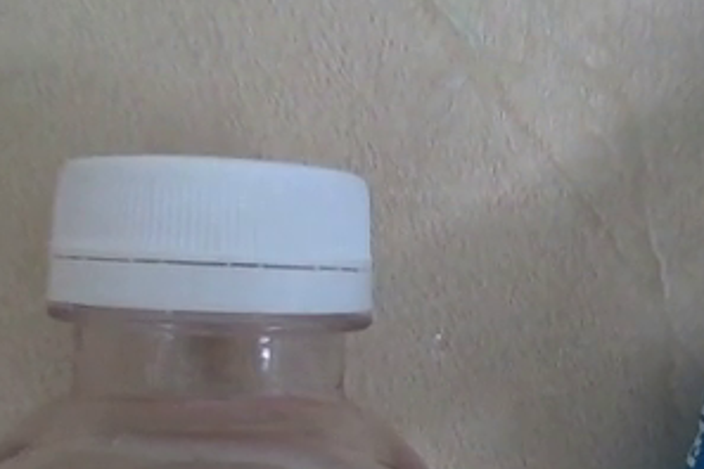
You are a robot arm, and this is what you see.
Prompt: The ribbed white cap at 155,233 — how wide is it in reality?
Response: ~1.6 cm

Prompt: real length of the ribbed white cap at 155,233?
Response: ~3.6 cm

